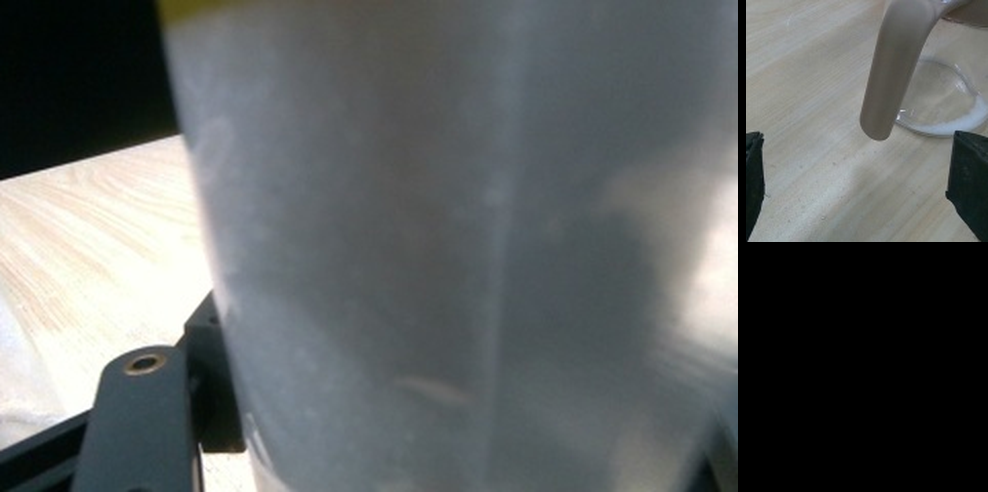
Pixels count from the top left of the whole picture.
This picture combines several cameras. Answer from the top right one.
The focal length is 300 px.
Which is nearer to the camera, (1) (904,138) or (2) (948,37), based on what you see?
(2) (948,37)

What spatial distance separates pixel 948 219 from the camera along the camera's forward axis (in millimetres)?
154

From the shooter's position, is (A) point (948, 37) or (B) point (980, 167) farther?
(A) point (948, 37)

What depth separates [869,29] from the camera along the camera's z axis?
25.0 centimetres

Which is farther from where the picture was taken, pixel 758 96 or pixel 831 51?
pixel 831 51

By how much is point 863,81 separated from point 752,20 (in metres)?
0.112

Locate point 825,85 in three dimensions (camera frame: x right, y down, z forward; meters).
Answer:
(-0.029, -0.024, 0.201)

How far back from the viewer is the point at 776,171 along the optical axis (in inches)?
6.12

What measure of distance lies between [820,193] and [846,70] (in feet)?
0.316

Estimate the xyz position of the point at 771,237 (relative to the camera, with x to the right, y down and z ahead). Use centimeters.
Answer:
(-4.5, 5.4, 13.3)

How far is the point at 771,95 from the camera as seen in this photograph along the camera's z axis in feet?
0.620

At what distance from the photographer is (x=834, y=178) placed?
0.519ft

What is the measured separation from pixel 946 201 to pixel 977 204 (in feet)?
0.244

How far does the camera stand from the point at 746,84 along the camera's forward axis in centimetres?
19.2

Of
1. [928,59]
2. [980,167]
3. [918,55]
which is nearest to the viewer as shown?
[980,167]

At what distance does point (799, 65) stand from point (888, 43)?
0.113 meters

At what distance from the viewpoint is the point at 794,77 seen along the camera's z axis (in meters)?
0.202

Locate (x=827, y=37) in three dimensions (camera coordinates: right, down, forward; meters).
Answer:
(-0.032, -0.066, 0.236)

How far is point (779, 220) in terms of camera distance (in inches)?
5.47

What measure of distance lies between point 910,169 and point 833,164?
0.043 meters

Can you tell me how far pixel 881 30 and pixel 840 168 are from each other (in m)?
0.079

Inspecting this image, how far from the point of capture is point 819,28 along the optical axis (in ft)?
0.796

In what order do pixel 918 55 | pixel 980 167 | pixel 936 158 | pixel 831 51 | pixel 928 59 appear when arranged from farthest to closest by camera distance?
pixel 831 51 > pixel 936 158 > pixel 928 59 > pixel 918 55 > pixel 980 167
